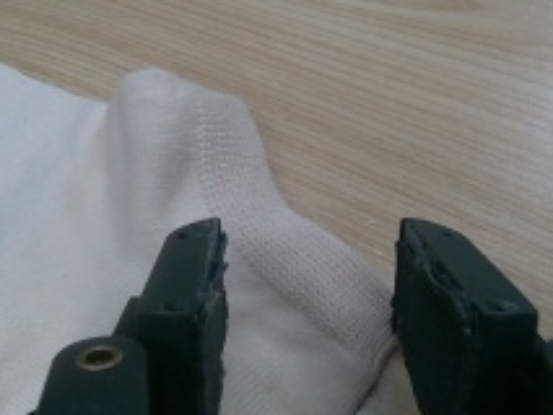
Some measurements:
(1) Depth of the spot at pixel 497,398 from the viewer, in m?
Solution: 0.070 metres.
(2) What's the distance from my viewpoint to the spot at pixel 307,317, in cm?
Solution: 9.6 centimetres.
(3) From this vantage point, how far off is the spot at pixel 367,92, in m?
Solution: 0.152 metres.
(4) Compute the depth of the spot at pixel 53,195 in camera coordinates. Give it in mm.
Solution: 133 millimetres.
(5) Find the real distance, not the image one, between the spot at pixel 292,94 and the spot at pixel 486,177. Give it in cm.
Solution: 5.4 centimetres.
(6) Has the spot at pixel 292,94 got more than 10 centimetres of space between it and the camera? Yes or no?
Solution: Yes.
